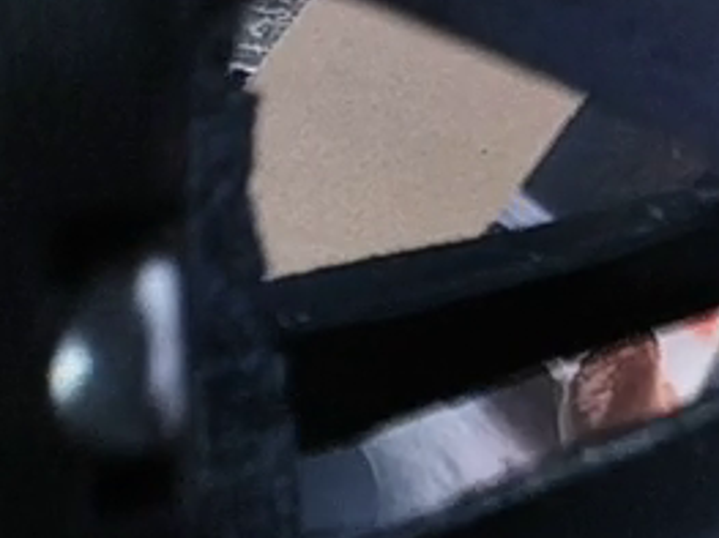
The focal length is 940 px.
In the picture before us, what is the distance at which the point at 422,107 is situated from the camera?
0.374m

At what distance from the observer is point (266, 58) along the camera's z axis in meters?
0.414

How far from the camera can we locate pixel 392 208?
359 millimetres

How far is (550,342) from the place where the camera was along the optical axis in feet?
0.269

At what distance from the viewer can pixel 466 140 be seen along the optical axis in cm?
36.0

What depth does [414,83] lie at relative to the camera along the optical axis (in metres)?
0.381

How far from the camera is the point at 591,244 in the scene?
3.20 inches

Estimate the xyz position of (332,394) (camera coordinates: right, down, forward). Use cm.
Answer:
(-0.2, 1.0, 7.8)

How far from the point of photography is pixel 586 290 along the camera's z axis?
0.081m

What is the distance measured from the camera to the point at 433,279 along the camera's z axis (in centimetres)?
8.0
